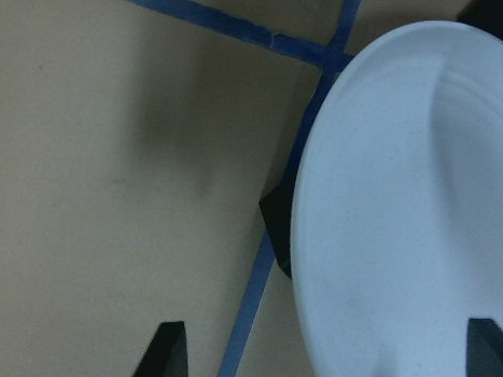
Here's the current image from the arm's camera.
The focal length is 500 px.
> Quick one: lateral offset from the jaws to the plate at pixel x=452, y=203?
Best guess: 6.9 cm right.
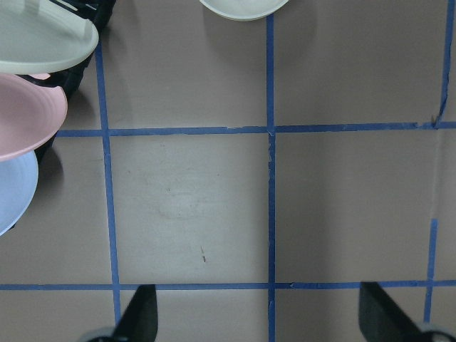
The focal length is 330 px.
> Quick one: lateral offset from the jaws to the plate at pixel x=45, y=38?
Best guess: 24.1 cm left.
